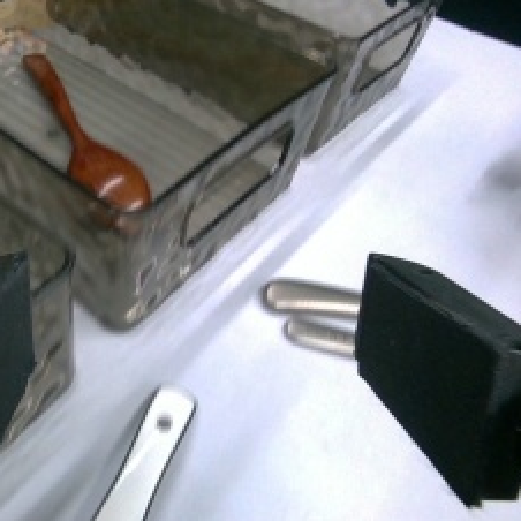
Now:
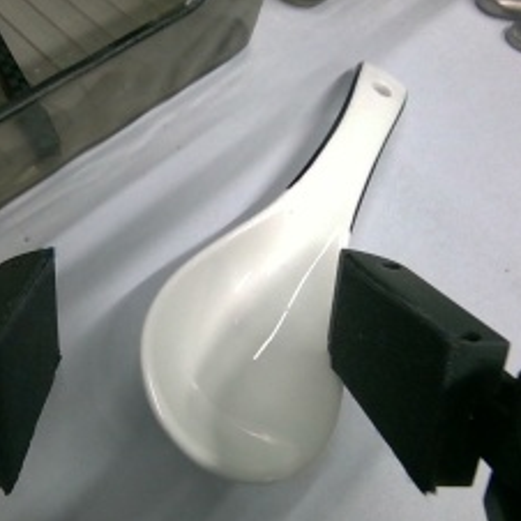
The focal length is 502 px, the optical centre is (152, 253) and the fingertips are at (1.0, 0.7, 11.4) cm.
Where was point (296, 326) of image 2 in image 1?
out of view
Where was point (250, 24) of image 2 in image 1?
[70, 360]
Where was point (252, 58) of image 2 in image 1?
[77, 393]
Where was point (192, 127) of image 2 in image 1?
[23, 473]
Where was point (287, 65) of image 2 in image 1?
[105, 393]
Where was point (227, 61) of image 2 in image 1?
[55, 400]
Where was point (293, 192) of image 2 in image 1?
out of view
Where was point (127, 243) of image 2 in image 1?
out of view
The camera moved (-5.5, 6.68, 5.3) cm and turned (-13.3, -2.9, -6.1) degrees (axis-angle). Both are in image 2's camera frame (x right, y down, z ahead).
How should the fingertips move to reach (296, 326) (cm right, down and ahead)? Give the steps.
Same point in image 1: out of view, so can't triangulate
Depth by eye ≈ 10.9 cm
Right of the camera = (x - centre x) * depth / focal length = (296 - 152) * 10.9 / 502 = 3.1 cm
Down from the camera = (y - centre y) * depth / focal length = (326 - 253) * 10.9 / 502 = 1.6 cm
Offset = (right, down, depth) - fingertips = (3.1, 1.6, 10.9) - (1.0, 0.7, 11.4) = (2.1, 0.9, -0.5) cm
Between the fingers? maybe
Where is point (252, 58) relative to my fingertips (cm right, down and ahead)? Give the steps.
Same point in image 1: (77, 393)
Lens distortion: small
With the camera's turn undone = (77, 393) rotated by (13.3, 2.9, 6.1) degrees = (97, 266)
Disparity in y = 266 - 58 = 208 px
Pixels from centre = 266 - 253 = 13 px
Depth = (focal length * move down - pixels from centre * move ahead) / disparity = (502 * 6.68 - 13 * 5.3) / 208 = (3353.36 - 68.9) / 208 = 3284.46 / 208 = 15.8 cm
Right of the camera = (x - centre x) * depth / focal length = (252 - 152) * 15.8 / 502 = 3.1 cm
Down from the camera = (y - centre y) * depth / focal length = (58 - 253) * 15.8 / 502 = -6.1 cm
Offset = (right, down, depth) - fingertips = (3.1, -6.1, 15.8) - (1.0, 0.7, 11.4) = (2.1, -6.8, 4.4) cm
Between the fingers? no
